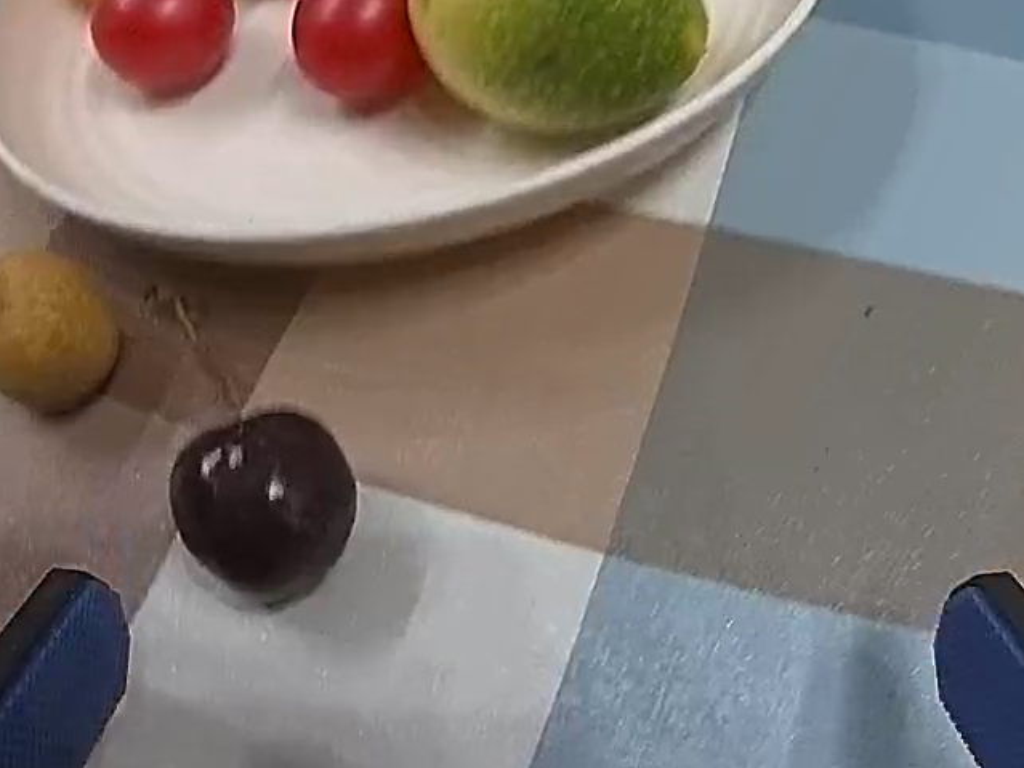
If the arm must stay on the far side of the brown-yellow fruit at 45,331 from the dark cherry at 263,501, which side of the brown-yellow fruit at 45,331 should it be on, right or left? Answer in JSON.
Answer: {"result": "left"}
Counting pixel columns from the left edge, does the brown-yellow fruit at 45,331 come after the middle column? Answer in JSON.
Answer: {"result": "no"}
